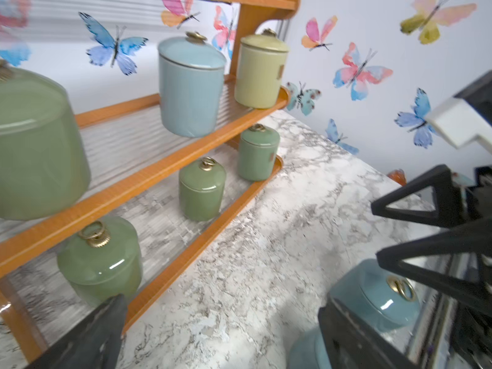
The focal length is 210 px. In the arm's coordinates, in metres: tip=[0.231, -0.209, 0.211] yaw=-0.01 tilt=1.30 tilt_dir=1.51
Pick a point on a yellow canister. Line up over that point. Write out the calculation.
Yellow canister: pixel (264, 51)
Where the gripper would land: below the picture
Offset right in the picture ≈ 0.055 m
Offset up in the picture ≈ 0.305 m
Picture right, in the arm's axes = (cos(yaw), sin(yaw)) = (cos(-0.01), sin(-0.01)) = (1.000, -0.010)
Picture up, in the arm's axes = (-sin(yaw), cos(yaw)) = (0.010, 1.000)
Move = offset right * picture right + offset up * picture up = 0.055 * (1.000, -0.010) + 0.305 * (0.010, 1.000) = (0.058, 0.304) m
New position = tip + move = (0.231, -0.209) + (0.058, 0.304) = (0.289, 0.095) m
Distance to move = sqrt(0.058^2 + 0.304^2) = 0.309 m
Already lined up (within 0.02 m)? 0.309 >= 0.02, so no
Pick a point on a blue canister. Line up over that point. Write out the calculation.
Blue canister: pixel (192, 63)
Where the gripper would land: below the picture
Offset right in the picture ≈ -0.037 m
Offset up in the picture ≈ 0.203 m
Picture right, in the arm's axes = (cos(yaw), sin(yaw)) = (cos(-0.01), sin(-0.01)) = (1.000, -0.010)
Picture up, in the arm's axes = (-sin(yaw), cos(yaw)) = (0.010, 1.000)
Move = offset right * picture right + offset up * picture up = -0.037 * (1.000, -0.010) + 0.203 * (0.010, 1.000) = (-0.035, 0.203) m
New position = tip + move = (0.231, -0.209) + (-0.035, 0.203) = (0.196, -0.006) m
Distance to move = sqrt((-0.035)^2 + 0.203^2) = 0.206 m
Already lined up (within 0.02 m)? 0.206 >= 0.02, so no
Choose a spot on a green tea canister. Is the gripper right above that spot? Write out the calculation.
Green tea canister: pixel (259, 139)
Where the gripper would land: below the picture
Offset right in the picture ≈ 0.091 m
Offset up in the picture ≈ 0.310 m
Picture right, in the arm's axes = (cos(yaw), sin(yaw)) = (cos(-0.01), sin(-0.01)) = (1.000, -0.010)
Picture up, in the arm's axes = (-sin(yaw), cos(yaw)) = (0.010, 1.000)
Move = offset right * picture right + offset up * picture up = 0.091 * (1.000, -0.010) + 0.310 * (0.010, 1.000) = (0.094, 0.309) m
New position = tip + move = (0.231, -0.209) + (0.094, 0.309) = (0.325, 0.100) m
Distance to move = sqrt(0.094^2 + 0.309^2) = 0.323 m
Lined up (within 0.02 m)? 0.323 >= 0.02, so no
